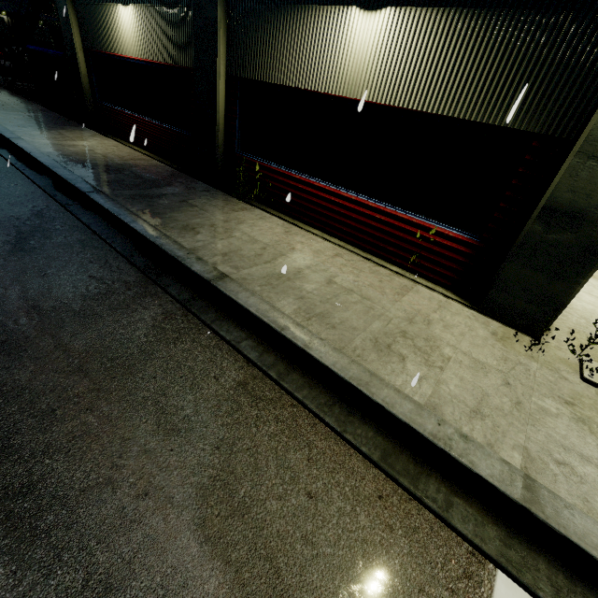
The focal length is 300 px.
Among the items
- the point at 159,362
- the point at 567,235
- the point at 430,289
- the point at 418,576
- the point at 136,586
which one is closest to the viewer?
the point at 136,586

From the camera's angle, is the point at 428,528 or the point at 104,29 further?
the point at 104,29

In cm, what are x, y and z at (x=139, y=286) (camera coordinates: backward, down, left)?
(-428, -18, 228)

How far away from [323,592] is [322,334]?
2.28 metres

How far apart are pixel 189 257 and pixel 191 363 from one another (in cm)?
195

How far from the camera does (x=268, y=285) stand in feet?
14.4

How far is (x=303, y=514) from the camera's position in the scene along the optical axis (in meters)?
2.29

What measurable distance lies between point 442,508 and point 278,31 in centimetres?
790

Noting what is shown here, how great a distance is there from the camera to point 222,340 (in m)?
3.67

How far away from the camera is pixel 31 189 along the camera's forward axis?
6.45 meters

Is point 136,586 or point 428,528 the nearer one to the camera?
point 136,586

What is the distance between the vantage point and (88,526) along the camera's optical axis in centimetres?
201

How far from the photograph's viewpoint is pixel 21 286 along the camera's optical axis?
3861 millimetres

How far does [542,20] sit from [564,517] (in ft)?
17.6

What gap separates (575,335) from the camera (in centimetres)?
469

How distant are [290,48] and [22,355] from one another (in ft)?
21.9

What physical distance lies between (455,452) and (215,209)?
6.06 metres

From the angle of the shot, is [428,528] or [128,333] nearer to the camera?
[428,528]

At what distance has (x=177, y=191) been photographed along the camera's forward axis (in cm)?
716

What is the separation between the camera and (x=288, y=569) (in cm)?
201

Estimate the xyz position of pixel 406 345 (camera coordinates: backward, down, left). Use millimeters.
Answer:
(-3777, 584, -1363)

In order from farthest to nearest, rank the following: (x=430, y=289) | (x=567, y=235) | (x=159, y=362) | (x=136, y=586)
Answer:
(x=430, y=289) → (x=567, y=235) → (x=159, y=362) → (x=136, y=586)

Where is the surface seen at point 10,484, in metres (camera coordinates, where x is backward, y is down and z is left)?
(-2.13, 1.32, 2.05)
